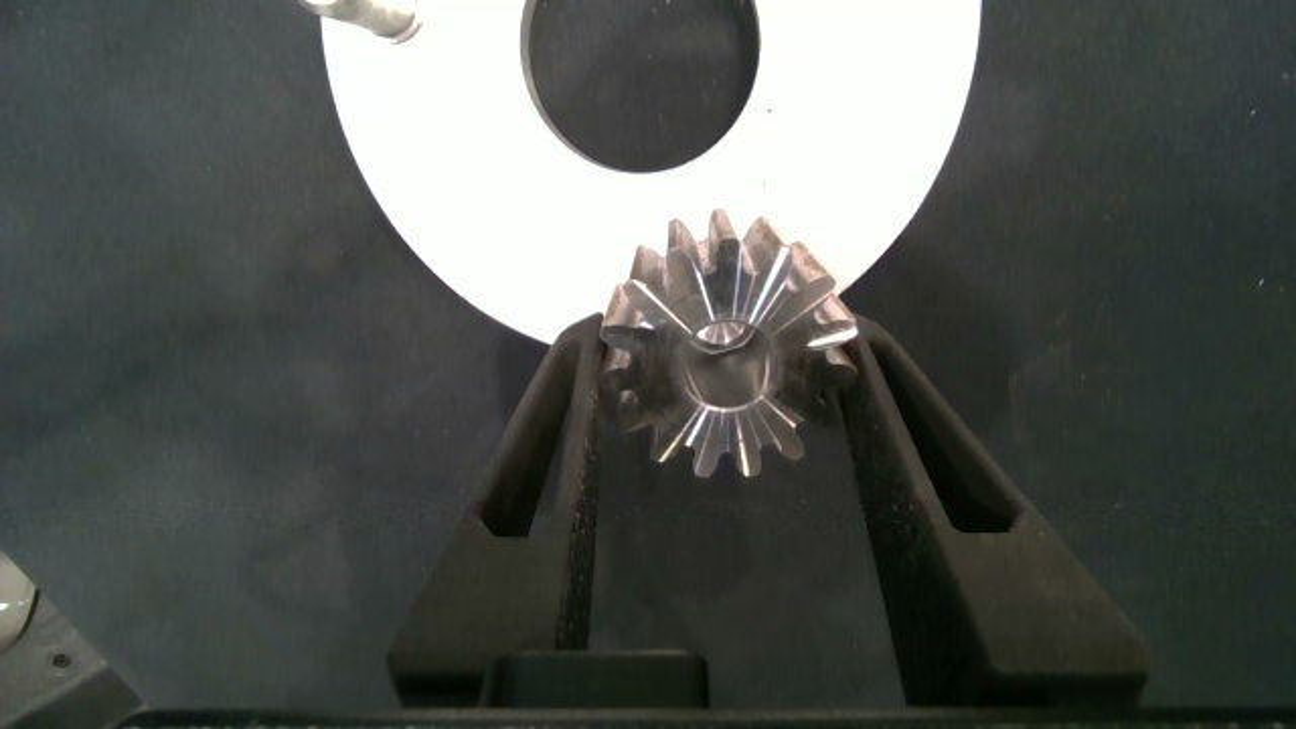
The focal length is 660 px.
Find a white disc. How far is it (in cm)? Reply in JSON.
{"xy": [523, 221], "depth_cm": 15.2}
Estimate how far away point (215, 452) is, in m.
0.19
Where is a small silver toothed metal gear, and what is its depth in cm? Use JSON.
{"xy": [725, 333], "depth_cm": 10.7}
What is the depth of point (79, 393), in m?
0.19
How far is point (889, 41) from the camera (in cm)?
13.1
